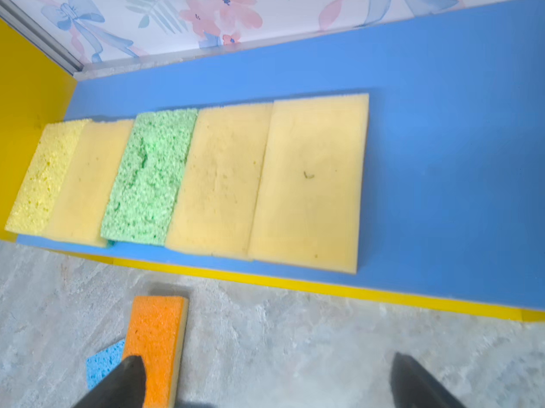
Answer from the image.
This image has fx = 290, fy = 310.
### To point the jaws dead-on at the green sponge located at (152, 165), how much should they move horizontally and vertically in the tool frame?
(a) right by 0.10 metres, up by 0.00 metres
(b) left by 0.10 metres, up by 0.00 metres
b

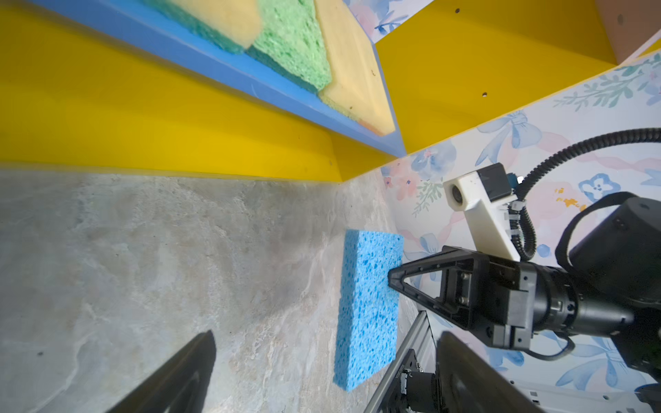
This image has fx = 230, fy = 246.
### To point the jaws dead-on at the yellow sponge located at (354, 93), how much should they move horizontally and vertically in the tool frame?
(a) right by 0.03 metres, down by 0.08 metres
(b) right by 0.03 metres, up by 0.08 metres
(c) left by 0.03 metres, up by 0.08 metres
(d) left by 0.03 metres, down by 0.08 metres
b

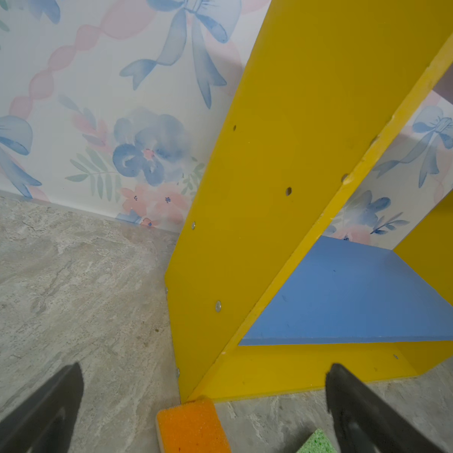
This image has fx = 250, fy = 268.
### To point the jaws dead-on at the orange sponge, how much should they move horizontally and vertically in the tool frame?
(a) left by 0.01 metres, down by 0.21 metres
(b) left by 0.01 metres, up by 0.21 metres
a

